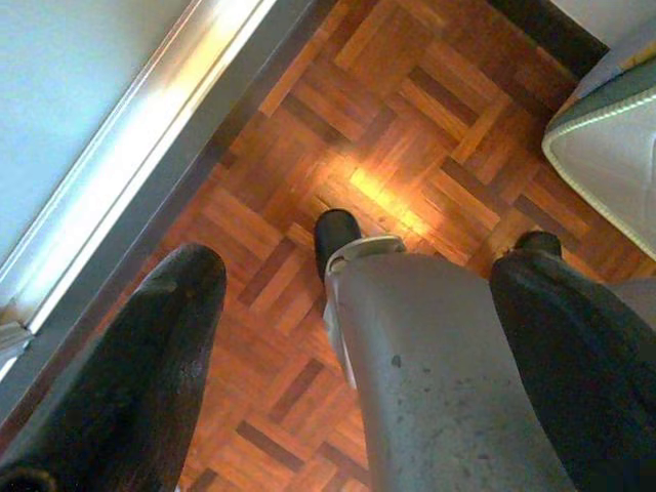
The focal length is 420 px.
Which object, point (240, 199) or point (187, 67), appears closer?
point (187, 67)

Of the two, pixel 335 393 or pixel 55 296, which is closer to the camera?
pixel 55 296

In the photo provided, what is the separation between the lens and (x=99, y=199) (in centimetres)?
46.9

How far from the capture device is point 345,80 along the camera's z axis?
60.0 cm

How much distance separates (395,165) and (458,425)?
543 mm

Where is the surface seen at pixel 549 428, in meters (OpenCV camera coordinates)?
(0.042, 0.035, 0.080)

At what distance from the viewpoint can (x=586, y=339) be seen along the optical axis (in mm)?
67

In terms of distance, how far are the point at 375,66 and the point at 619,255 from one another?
46.0cm

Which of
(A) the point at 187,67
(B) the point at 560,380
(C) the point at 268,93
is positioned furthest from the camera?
(C) the point at 268,93

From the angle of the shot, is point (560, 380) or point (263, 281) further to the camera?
point (263, 281)

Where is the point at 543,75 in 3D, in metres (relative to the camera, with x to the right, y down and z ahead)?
(0.307, -0.246, 0.601)

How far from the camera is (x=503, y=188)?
2.024 ft

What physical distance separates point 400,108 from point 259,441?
21.43 inches

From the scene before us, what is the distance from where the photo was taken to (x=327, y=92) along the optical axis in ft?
1.97

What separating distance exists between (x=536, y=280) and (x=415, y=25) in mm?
610

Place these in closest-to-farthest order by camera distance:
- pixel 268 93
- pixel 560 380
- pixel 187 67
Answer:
pixel 560 380 < pixel 187 67 < pixel 268 93

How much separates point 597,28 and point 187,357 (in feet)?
2.15

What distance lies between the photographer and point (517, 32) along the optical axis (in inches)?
23.47

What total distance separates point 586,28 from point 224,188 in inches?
20.96

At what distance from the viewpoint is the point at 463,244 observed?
0.62 meters

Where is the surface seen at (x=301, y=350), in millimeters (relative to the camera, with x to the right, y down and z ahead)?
(-45, 158, 631)

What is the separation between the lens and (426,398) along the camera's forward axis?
0.354 feet

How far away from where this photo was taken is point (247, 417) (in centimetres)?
63.8
